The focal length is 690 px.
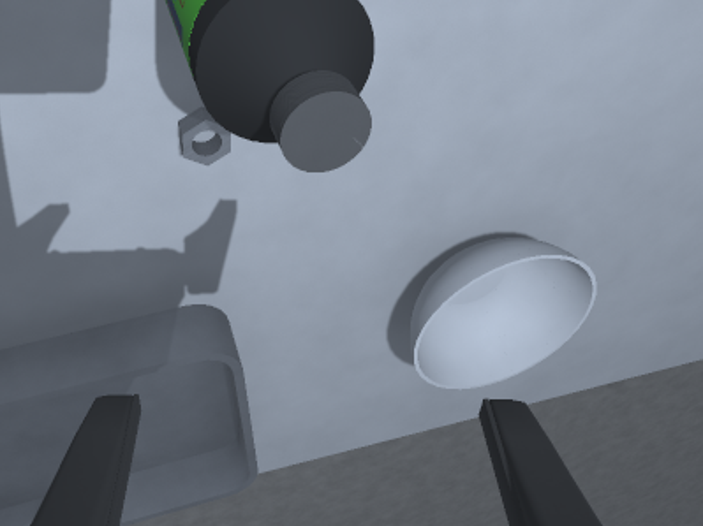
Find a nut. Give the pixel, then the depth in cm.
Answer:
(205, 148), 37.0 cm

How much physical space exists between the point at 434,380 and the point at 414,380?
3.75 inches

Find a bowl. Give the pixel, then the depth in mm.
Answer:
(497,312), 568 mm

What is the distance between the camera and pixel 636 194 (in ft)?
1.777

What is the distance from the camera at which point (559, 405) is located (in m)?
2.635

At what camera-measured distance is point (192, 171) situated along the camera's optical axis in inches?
15.17

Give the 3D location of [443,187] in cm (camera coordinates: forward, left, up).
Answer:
(46.5, -6.0, 5.0)

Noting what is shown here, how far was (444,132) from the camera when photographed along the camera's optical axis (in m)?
0.432

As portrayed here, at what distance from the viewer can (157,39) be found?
12.77 inches

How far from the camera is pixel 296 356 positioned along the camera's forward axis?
539mm

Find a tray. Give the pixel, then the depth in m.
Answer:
[16,454], 0.502 m

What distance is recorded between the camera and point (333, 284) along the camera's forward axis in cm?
49.5

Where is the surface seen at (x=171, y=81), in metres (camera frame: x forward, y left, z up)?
(0.342, 0.091, 0.092)

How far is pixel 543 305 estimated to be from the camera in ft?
1.822

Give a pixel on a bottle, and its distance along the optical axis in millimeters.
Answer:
[266, 27], 218 millimeters

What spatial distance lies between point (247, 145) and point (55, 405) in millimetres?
244
